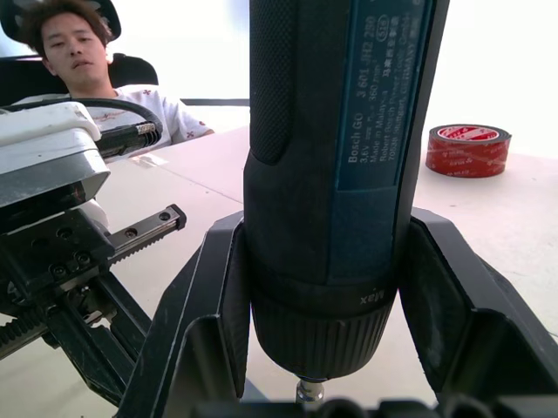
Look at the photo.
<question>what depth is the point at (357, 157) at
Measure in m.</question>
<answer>0.061 meters</answer>
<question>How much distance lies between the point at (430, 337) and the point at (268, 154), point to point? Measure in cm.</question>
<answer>4.8 centimeters</answer>
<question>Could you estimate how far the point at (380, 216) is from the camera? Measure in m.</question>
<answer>0.067 meters</answer>
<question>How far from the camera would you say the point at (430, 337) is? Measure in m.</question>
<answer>0.067 meters</answer>
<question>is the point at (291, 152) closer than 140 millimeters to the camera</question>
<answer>yes</answer>
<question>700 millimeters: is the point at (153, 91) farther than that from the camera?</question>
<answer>yes</answer>
